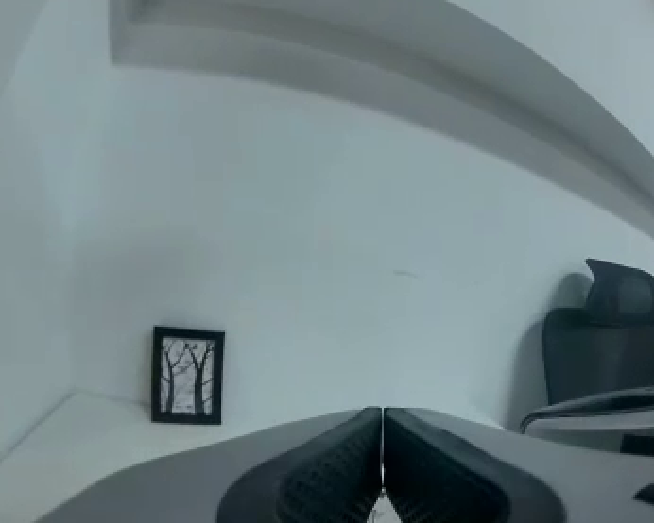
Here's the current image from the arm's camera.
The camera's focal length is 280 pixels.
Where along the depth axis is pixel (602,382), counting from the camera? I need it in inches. approximately 19.9 in
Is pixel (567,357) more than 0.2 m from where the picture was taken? yep
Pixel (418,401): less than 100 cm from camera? yep
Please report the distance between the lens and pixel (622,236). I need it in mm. approximately 654 mm
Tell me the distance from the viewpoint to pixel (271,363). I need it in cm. approximately 47.1 cm
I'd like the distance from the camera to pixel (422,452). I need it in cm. approximately 7.3 cm
